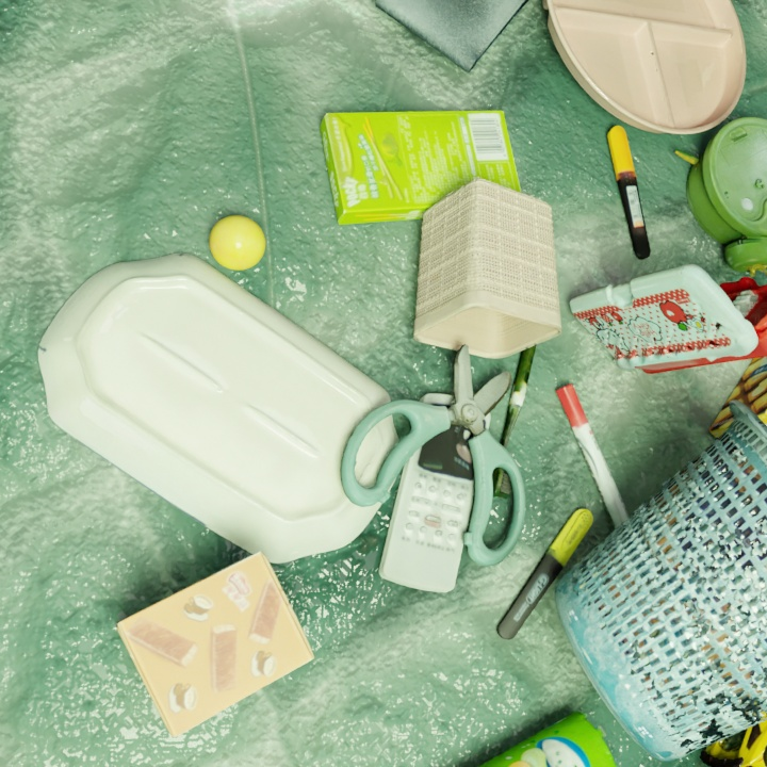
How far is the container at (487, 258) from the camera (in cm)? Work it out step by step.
Edge pixels: (486, 180), (486, 357)
Real span across the line of sight ≈ 13.8 cm
Span in pixels = 357 − 180 = 177 px
Focal length ≈ 980 px
Distance from the camera = focal length × real span ÷ span in pixels = 980 × 13.8 ÷ 177 = 76.4 cm
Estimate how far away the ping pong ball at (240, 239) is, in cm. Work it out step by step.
Edge pixels: (208, 242), (266, 242)
Real span across the line of sight ≈ 4.3 cm
Span in pixels = 266 − 208 = 58 px
Distance from the camera = focal length × real span ÷ span in pixels = 980 × 4.3 ÷ 58 = 72.7 cm
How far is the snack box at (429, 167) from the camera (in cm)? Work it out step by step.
Edge pixels: (326, 169), (513, 155)
Real span across the line of sight ≈ 15.3 cm
Span in pixels = √((513 − 326)² + (169 − 155)²) = 188 px
Distance from the camera = focal length × real span ÷ span in pixels = 980 × 15.3 ÷ 188 = 79.8 cm
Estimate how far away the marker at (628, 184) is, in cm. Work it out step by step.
Edge pixels: (614, 125), (644, 259)
Real span across the line of sight ≈ 12.4 cm
Span in pixels = √((644 − 614)² + (259 − 125)²) = 137 px
Distance from the camera = focal length × real span ÷ span in pixels = 980 × 12.4 ÷ 137 = 88.7 cm
